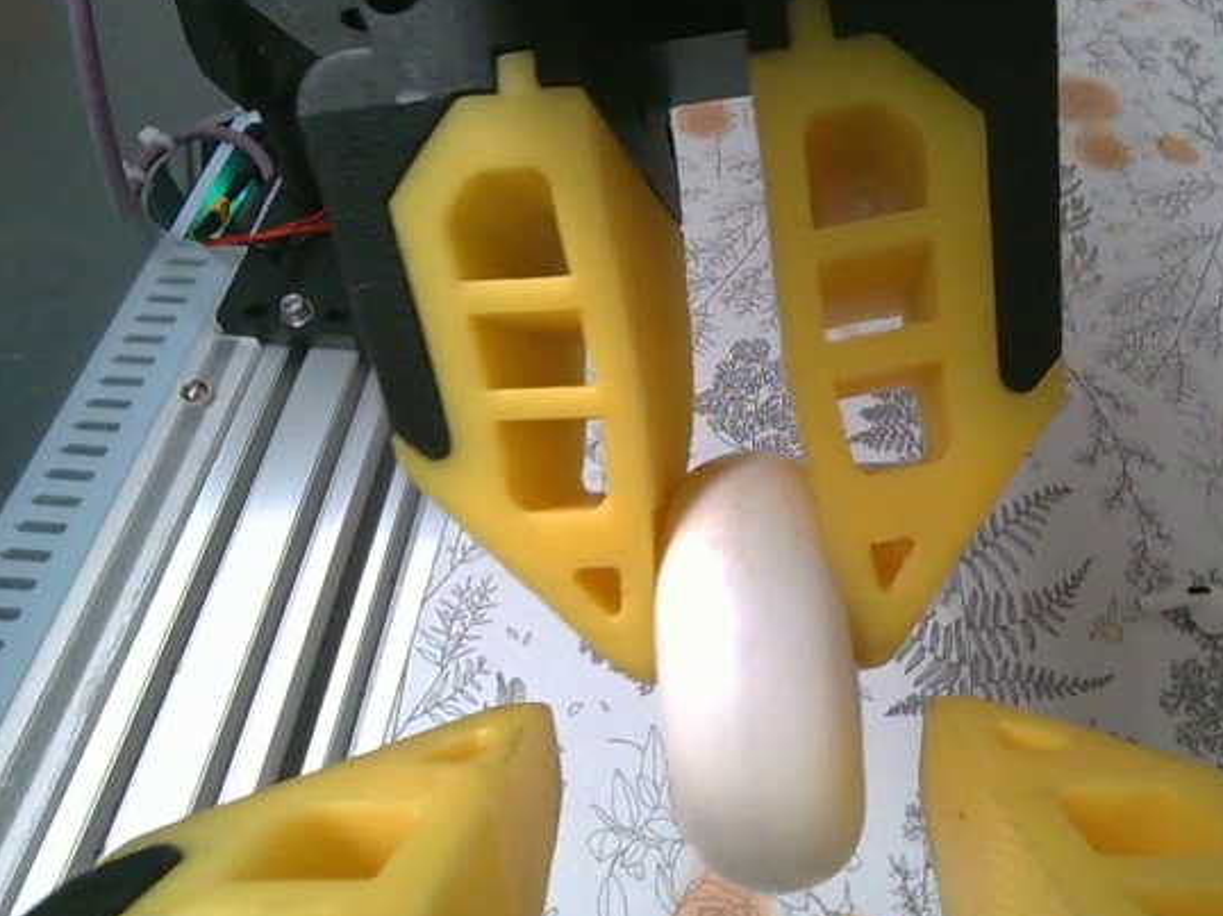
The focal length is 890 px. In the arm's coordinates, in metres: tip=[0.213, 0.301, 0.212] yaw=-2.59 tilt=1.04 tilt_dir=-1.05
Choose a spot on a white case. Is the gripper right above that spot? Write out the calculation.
White case: at (758, 655)
Spot straight below the gripper: (740, 742)
Gap right in the image ≈ 0.001 m
Gap up in the image ≈ 0.003 m
Image right, in the arm's axes = (cos(yaw), sin(yaw)) = (cos(-2.59), sin(-2.59)) = (-0.852, -0.524)
Image up, in the arm's axes = (-sin(yaw), cos(yaw)) = (0.524, -0.852)
Move = gap right × image right + gap up × image up = 0.001 × (-0.852, -0.524) + 0.003 × (0.524, -0.852) = (0.001, -0.003) m
Target = tip + move = (0.213, 0.301) + (0.001, -0.003) = (0.214, 0.298) m
Length of the move = √(0.001² + (-0.003)²) = 0.003 m
Lined up (within 0.02 m)? 0.003 < 0.02, so yes
